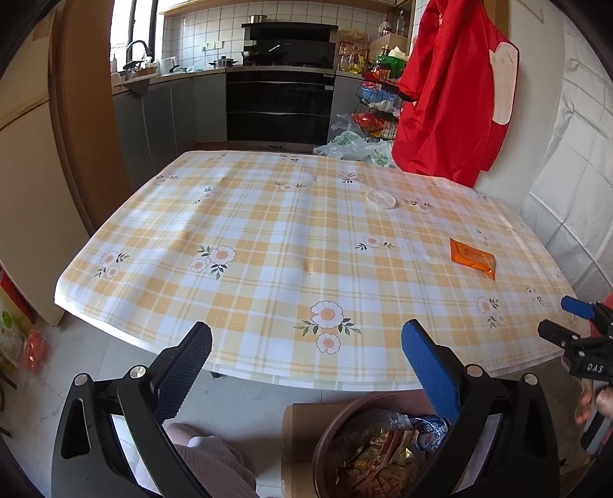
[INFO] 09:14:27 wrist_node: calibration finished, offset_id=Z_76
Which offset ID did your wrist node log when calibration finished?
Z_76
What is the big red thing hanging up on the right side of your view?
It looks like a red garment, such as a jacket, with a pale patch on it.
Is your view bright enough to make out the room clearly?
Yes, the room is well lit and most of it can be seen clearly.
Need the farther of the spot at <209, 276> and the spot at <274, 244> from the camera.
the spot at <274, 244>
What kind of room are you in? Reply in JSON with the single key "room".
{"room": "kitchen"}
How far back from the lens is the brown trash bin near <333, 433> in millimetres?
253 mm
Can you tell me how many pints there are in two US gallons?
There are 16 US pints in two US gallons.
